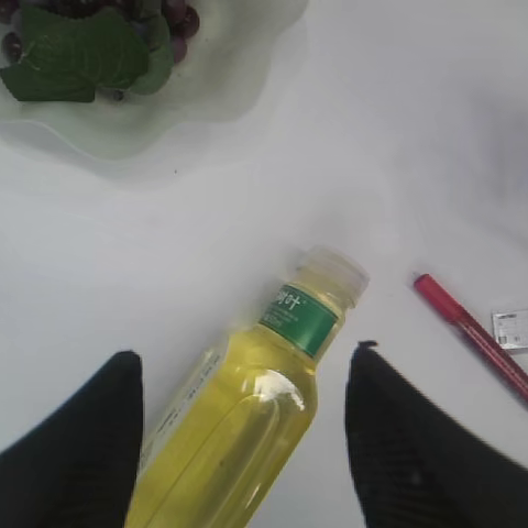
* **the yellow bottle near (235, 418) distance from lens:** 27.9 centimetres.
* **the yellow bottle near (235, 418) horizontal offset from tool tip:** Left by 0.3 centimetres.
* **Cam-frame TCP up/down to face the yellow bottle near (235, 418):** Down.
